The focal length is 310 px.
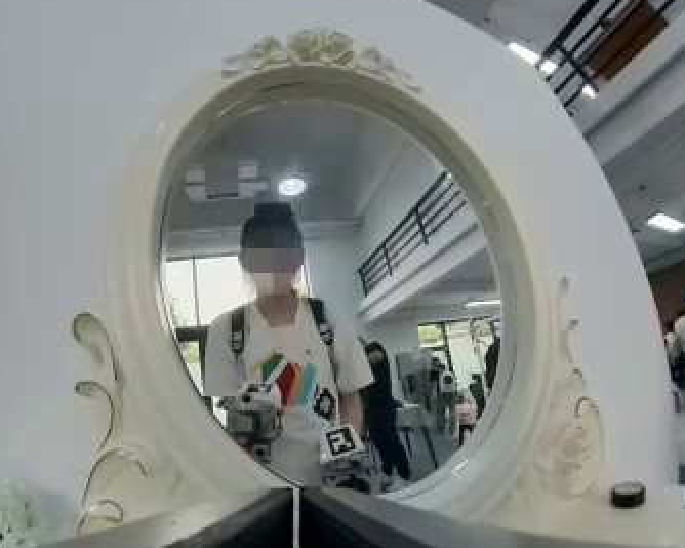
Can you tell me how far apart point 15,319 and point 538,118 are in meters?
1.030

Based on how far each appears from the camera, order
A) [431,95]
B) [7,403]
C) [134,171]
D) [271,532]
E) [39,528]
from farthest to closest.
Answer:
[431,95] > [134,171] > [7,403] > [39,528] > [271,532]

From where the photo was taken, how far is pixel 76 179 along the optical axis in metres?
0.287

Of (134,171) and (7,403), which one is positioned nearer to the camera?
(7,403)

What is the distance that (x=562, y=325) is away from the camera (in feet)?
1.292

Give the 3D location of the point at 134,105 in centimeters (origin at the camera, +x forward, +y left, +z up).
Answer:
(34.9, 26.8, 24.2)

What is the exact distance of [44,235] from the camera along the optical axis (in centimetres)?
25.1

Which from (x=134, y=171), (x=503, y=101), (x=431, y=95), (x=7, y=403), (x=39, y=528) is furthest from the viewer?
(x=503, y=101)

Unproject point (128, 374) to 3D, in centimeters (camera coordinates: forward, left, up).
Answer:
(21.8, 18.5, -8.3)

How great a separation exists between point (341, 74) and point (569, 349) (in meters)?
0.513

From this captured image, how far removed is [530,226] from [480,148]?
14.2 cm

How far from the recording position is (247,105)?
1.383 ft

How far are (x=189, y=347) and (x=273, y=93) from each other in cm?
38.8

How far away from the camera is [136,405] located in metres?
0.212

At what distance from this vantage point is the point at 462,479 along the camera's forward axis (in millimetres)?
289

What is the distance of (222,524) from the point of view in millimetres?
59

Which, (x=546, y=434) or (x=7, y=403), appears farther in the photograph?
(x=546, y=434)

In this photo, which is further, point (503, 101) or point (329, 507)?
point (503, 101)

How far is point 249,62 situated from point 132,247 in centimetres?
31.5

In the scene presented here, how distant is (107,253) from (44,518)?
0.271 meters

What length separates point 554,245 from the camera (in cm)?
45.8

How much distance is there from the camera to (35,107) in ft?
1.050

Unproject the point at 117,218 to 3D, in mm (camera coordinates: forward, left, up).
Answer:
(271, 226, 66)
